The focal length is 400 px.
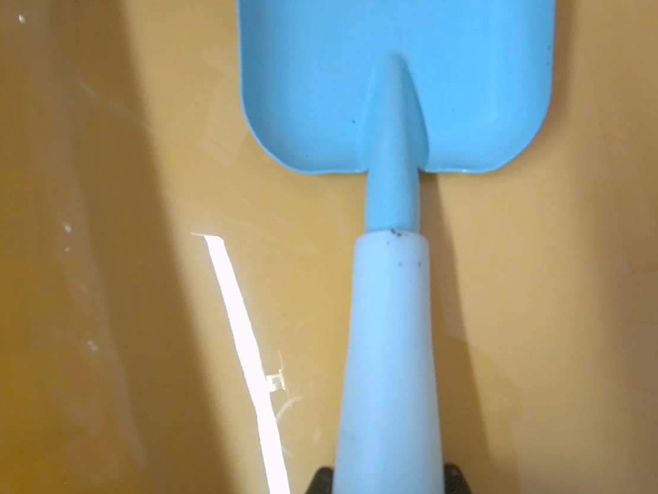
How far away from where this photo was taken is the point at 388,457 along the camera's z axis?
0.067 metres

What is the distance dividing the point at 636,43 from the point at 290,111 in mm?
91

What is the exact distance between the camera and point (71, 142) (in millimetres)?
119

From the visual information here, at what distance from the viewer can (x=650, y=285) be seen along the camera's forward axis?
0.287 feet

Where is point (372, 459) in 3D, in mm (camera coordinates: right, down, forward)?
(8, 35, 68)

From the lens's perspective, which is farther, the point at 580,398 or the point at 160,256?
the point at 160,256

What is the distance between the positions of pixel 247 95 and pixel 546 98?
0.074 metres

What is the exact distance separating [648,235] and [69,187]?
5.86 inches

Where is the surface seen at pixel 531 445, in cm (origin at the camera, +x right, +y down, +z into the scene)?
(5.0, 4.6, 9.0)

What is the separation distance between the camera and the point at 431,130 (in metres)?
0.100

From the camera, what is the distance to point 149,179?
11.5 cm

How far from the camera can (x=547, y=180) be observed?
96mm

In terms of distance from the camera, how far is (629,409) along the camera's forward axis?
86mm

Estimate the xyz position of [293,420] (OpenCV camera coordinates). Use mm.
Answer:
(-8, 41, 103)

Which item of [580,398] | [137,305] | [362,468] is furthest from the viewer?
[137,305]

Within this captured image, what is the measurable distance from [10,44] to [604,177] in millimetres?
152

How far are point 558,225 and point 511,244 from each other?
0.013m

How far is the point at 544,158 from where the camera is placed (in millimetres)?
96

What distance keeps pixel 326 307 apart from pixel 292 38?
66mm

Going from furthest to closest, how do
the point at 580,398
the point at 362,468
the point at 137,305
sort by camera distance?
1. the point at 137,305
2. the point at 580,398
3. the point at 362,468

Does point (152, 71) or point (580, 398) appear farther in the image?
point (152, 71)

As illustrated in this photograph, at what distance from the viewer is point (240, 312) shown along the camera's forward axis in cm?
10.8

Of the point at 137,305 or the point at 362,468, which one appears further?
the point at 137,305
